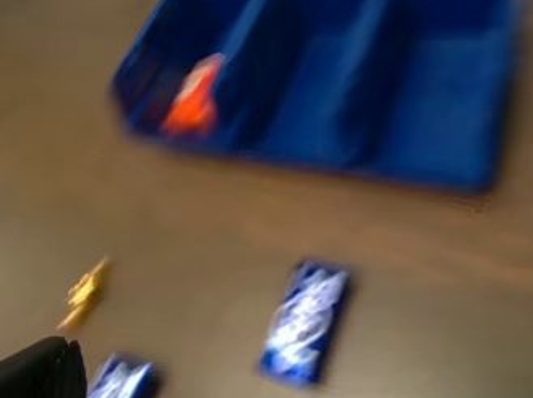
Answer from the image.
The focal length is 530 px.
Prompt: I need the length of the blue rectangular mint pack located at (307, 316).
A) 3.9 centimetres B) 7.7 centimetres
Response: B

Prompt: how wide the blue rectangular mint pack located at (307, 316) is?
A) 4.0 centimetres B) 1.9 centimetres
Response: A

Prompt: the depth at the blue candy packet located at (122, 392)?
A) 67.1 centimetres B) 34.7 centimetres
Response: B

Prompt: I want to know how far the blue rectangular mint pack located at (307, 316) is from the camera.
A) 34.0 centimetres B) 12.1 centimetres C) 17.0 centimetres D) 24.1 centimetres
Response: A

